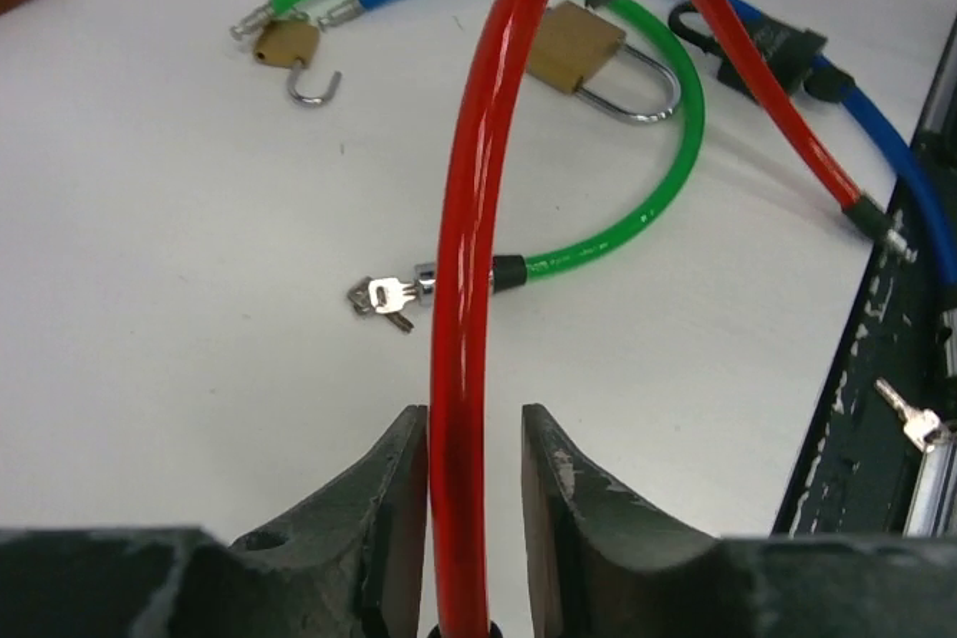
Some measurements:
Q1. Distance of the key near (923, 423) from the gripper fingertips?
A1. I estimate 278 mm.

